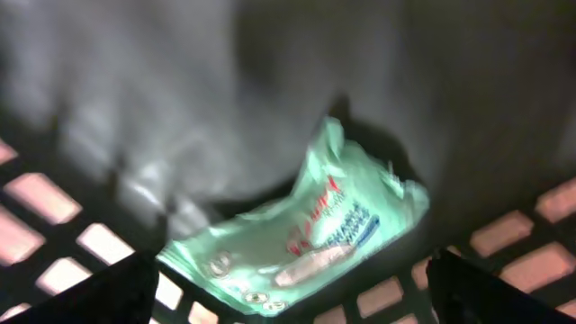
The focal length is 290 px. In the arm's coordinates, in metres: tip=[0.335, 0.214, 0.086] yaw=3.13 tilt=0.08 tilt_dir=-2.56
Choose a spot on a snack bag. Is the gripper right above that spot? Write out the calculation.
Snack bag: at (265, 257)
Where the gripper would land: (280, 175)
Gap right in the picture ≈ -0.008 m
Gap up in the picture ≈ -0.028 m
Picture right, in the arm's axes = (cos(yaw), sin(yaw)) = (cos(3.13), sin(3.13)) = (-1.000, 0.012)
Picture up, in the arm's axes = (-sin(yaw), cos(yaw)) = (-0.012, -1.000)
Move = gap right · picture right + gap up · picture up = -0.008 · (-1.000, 0.012) + (-0.028) · (-0.012, -1.000) = (0.008, 0.028) m
New position = tip + move = (0.335, 0.214) + (0.008, 0.028) = (0.343, 0.242) m
Distance to move = √(0.008² + 0.028²) = 0.029 m
Lined up (within 0.02 m)? 0.029 ≥ 0.02, so no
